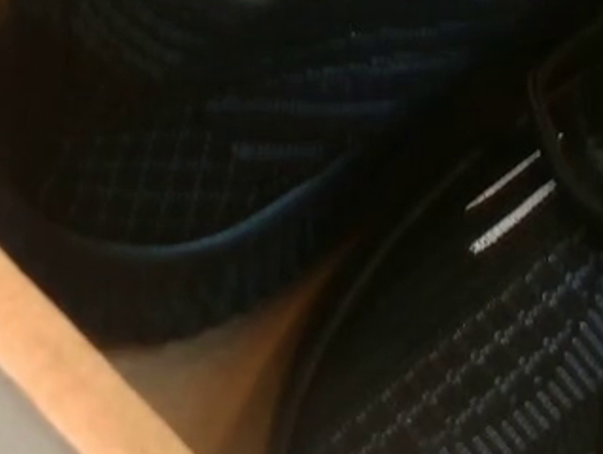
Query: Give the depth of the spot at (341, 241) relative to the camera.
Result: Around 248 millimeters.
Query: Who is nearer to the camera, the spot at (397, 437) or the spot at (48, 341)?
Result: The spot at (48, 341).
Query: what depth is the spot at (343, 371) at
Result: Around 205 millimeters.
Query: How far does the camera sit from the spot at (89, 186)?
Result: Around 200 millimeters.
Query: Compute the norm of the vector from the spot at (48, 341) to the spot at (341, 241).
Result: Around 138 millimeters.
